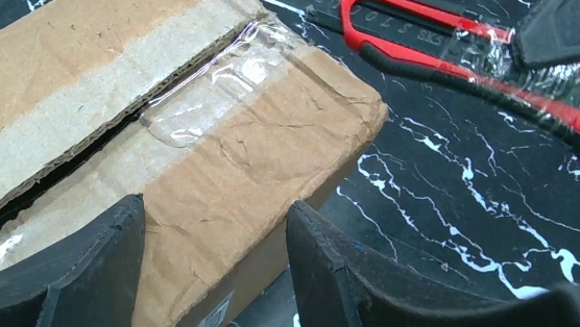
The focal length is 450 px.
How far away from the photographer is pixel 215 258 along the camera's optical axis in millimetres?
137

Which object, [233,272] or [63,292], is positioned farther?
[233,272]

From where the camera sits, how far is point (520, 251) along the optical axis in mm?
395

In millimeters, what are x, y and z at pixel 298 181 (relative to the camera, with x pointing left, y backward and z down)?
(-2, -152, 6)

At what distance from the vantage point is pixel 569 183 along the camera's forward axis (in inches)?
16.95

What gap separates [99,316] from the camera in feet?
0.293

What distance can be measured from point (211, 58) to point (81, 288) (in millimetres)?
110

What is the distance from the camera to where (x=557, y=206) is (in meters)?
0.419

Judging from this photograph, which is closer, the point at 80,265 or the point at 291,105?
the point at 80,265

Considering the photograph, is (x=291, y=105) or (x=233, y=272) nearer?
(x=233, y=272)

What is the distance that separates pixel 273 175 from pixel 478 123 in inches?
13.44

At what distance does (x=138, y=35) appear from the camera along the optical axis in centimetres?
16.5

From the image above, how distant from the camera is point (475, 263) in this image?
0.383 m

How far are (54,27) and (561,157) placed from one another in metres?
0.435

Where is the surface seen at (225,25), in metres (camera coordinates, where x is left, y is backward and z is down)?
(0.025, -0.172, -0.054)

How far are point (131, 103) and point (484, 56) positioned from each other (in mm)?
130

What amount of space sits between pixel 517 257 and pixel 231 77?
32.2 cm

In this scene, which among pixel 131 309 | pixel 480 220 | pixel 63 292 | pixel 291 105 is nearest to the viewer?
pixel 63 292

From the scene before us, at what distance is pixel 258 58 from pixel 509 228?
314 mm

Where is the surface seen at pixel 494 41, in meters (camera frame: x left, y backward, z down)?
(-0.075, -0.179, -0.046)

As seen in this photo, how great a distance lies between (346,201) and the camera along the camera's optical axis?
15.17 inches

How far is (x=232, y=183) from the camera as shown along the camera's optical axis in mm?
149

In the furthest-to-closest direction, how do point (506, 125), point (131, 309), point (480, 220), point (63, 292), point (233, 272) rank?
point (506, 125)
point (480, 220)
point (233, 272)
point (131, 309)
point (63, 292)
